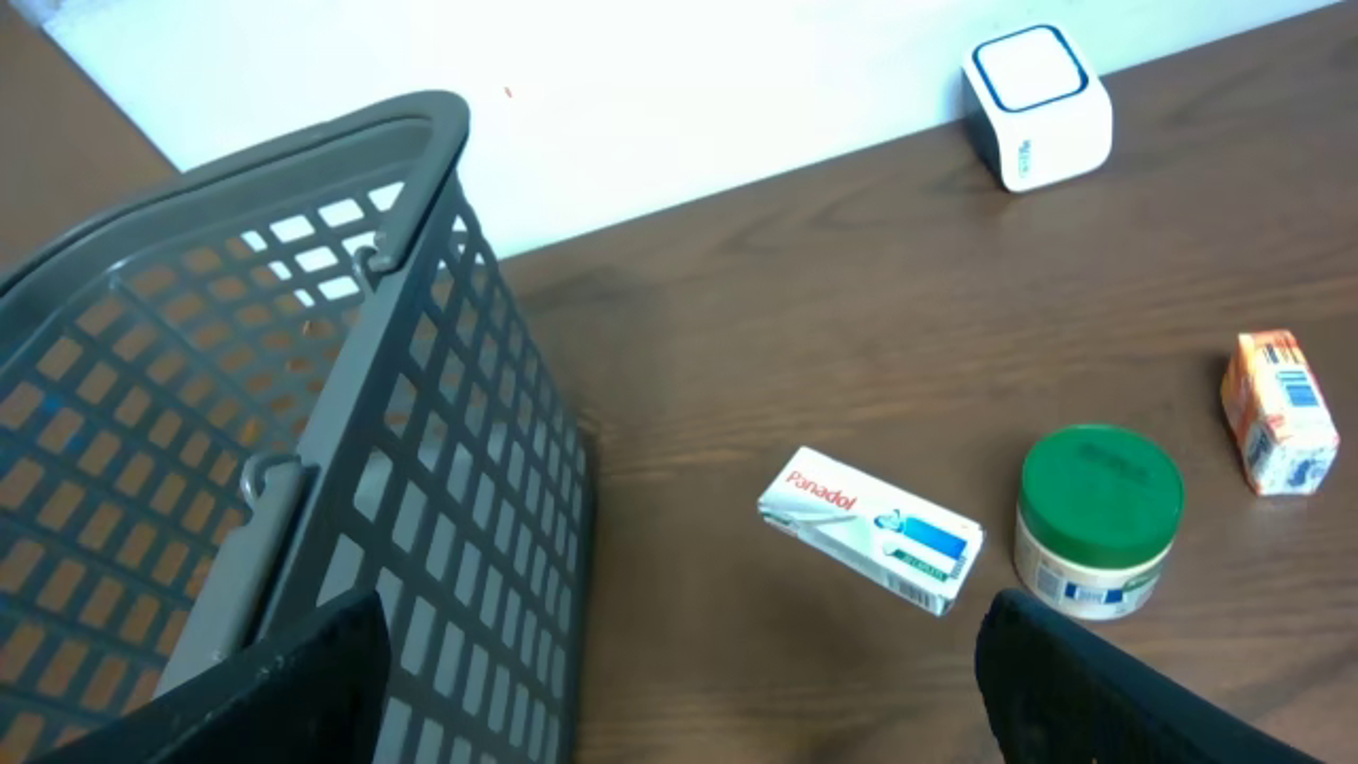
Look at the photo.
Operator: I'd like the distance from the camera to the white Panadol box.
Robot: about 39.2 cm
Operator: Which has the larger depth value, the green-lidded jar or the white barcode scanner?
Robot: the white barcode scanner
Operator: Does the white Panadol box measure less than 3 cm from side to side? Yes or no?
Robot: no
Operator: Give me a length estimate for the white Panadol box.
Robot: about 12.1 cm
